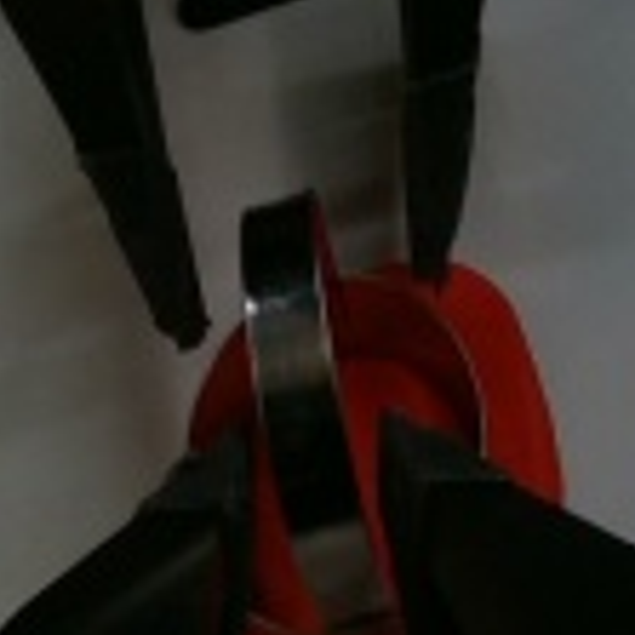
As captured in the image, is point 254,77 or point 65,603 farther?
point 254,77

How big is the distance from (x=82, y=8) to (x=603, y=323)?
0.414 feet

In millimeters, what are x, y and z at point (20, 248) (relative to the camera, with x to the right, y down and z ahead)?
(-87, -15, 257)

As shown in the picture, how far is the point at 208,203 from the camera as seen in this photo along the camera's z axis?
0.814 ft

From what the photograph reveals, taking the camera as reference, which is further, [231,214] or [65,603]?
[231,214]

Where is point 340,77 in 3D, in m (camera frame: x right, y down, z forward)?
(0.006, -0.051, 0.255)

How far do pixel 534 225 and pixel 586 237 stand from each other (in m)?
0.01

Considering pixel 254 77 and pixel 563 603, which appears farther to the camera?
pixel 254 77

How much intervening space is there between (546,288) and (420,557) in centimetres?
10.7

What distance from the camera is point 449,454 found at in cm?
12.5

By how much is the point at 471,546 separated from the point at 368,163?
150 millimetres

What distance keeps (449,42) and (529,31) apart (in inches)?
3.52

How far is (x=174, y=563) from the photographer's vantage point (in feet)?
0.32

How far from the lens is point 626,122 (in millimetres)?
229

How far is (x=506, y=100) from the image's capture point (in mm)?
240

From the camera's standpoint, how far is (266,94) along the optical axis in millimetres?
259

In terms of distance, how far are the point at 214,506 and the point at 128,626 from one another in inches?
1.08

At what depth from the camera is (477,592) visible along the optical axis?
97mm

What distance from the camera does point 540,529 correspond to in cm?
10.2

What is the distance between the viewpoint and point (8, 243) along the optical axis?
0.26 meters

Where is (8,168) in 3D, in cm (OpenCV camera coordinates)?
(-9.5, -3.4, 27.1)
